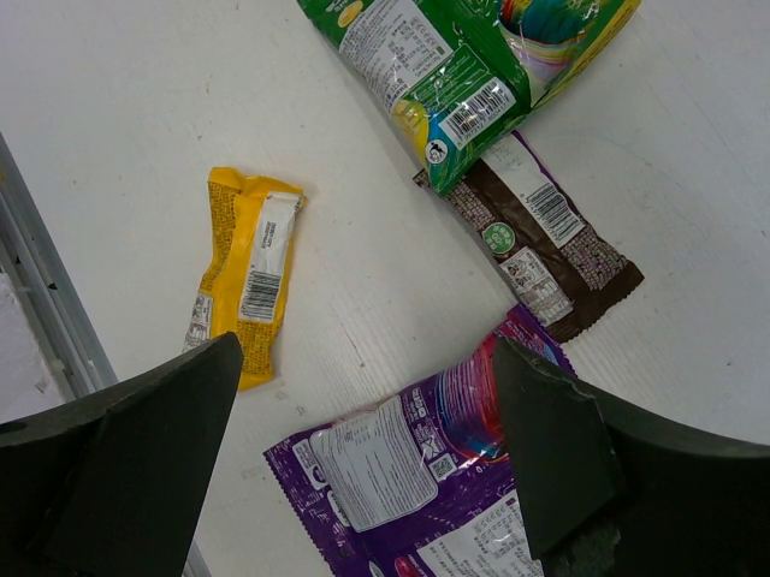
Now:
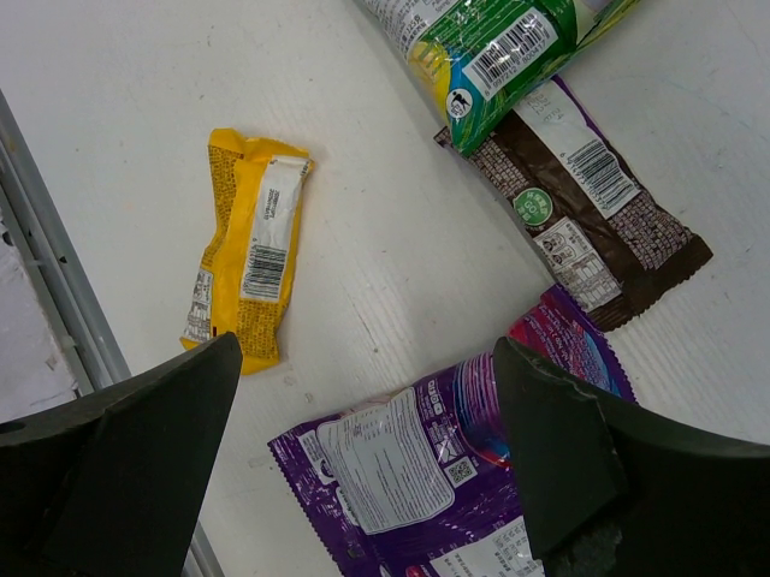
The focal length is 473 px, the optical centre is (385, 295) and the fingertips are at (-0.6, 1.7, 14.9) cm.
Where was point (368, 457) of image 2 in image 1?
[359, 459]
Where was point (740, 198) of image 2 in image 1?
[663, 232]
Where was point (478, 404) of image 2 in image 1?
[457, 406]
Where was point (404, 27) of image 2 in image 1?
[389, 87]
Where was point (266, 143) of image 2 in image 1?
[264, 181]
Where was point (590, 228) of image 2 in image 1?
[546, 256]
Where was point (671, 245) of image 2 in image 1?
[611, 270]
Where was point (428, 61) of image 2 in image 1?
[410, 116]
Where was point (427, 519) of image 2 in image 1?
[414, 512]
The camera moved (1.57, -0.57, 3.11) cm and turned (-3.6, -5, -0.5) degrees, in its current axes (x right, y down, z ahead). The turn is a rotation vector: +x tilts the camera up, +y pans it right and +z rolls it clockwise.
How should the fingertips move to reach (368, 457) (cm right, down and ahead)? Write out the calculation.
Same point in image 1: (359, 459)
Lens distortion: small
With the camera's turn undone = (359, 459) rotated by (3.6, 5, 0.5) degrees = (399, 426)
Shift in x = 399 - 368 = 31 px
Pixels from centre = 399 - 385 = 14 px
Depth = (focal length * move right - pixels from centre * move ahead) / shift = (473 * 1.57 - 14 * 3.11) / 31 = (742.61 - 43.54) / 31 = 699.07 / 31 = 22.6 cm
Right of the camera = (x - centre x) * depth / focal length = (368 - 385) * 22.6 / 473 = -0.8 cm
Down from the camera = (y - centre y) * depth / focal length = (457 - 295) * 22.6 / 473 = 7.7 cm
Offset = (right, down, depth) - fingertips = (-0.8, 7.7, 22.6) - (-0.6, 1.7, 14.9) = (-0.2, 6.0, 7.7) cm
Would the fingertips close on that exact spot? no
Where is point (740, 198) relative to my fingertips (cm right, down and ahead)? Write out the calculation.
Same point in image 1: (663, 232)
Lens distortion: small, but there's too little parallax to triangulate reliably
Depth by eye ≈ 20.1 cm
Right of the camera ≈ 15.3 cm
Down from the camera ≈ -4.2 cm
Offset = (right, down, depth) - fingertips = (15.3, -4.2, 20.1) - (-0.6, 1.7, 14.9) = (15.9, -5.9, 5.2) cm
Would the fingertips close on that exact spot? no
